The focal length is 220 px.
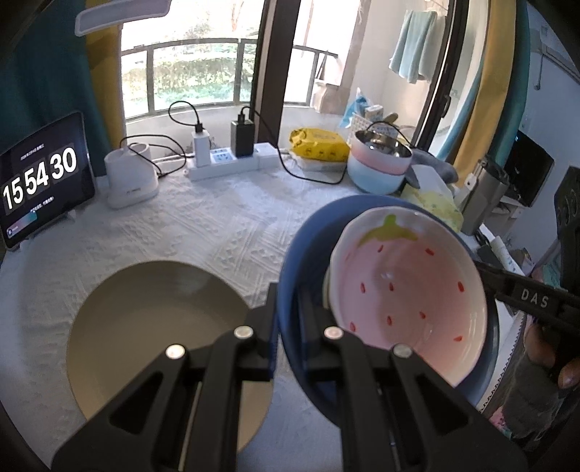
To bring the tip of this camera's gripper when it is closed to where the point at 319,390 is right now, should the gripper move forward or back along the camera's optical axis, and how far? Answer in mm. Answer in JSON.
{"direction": "back", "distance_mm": 55}

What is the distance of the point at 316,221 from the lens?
13.3cm

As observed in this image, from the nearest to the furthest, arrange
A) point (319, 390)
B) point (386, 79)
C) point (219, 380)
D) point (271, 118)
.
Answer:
point (219, 380) < point (319, 390) < point (271, 118) < point (386, 79)

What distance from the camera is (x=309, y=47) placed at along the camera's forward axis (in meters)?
1.581

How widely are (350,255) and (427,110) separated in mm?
1087

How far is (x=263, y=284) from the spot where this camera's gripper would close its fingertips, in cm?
12.2

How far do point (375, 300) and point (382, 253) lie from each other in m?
0.035

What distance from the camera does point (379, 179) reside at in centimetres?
36.2

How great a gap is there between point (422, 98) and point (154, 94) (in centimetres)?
242.1

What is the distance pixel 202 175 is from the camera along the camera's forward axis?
37.7 cm

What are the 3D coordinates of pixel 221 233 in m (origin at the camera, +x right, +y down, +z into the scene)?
(-0.091, -0.001, 0.295)

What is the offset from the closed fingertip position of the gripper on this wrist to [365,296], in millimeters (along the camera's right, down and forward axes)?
(56, 10, 19)

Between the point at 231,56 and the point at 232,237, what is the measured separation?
6.181ft

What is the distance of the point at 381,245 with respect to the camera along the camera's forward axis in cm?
14.8

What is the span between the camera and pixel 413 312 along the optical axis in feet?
0.471

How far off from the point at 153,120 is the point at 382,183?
5.939 feet

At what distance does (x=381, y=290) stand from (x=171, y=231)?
0.270m

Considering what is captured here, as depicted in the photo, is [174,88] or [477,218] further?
[174,88]

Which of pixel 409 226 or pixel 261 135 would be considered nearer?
pixel 409 226

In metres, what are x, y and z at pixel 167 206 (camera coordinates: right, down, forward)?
(-0.192, -0.044, 0.315)

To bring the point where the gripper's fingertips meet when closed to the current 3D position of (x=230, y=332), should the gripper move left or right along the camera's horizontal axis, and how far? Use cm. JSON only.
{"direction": "left", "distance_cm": 2.2}

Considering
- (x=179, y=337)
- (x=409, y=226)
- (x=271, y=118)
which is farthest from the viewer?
(x=271, y=118)

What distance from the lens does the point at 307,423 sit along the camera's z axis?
0.144m

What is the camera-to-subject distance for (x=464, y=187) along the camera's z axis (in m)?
0.335

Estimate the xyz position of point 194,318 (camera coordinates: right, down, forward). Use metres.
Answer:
(-0.091, 0.081, 0.192)

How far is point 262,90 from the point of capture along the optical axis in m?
0.464

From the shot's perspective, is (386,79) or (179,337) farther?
(386,79)
